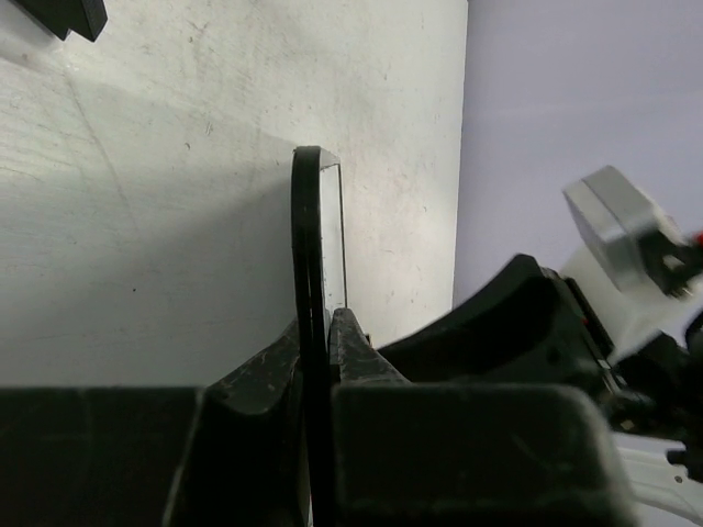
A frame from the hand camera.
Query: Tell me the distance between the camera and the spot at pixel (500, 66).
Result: ~83.5 cm.
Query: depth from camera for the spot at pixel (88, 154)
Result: ~17.9 cm.
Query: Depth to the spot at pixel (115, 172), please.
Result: ~19.1 cm.
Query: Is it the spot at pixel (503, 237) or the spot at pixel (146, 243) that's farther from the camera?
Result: The spot at pixel (503, 237).
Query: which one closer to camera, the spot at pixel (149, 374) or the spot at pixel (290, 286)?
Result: The spot at pixel (149, 374).
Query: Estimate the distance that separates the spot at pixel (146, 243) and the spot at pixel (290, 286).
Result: ~13.1 cm.
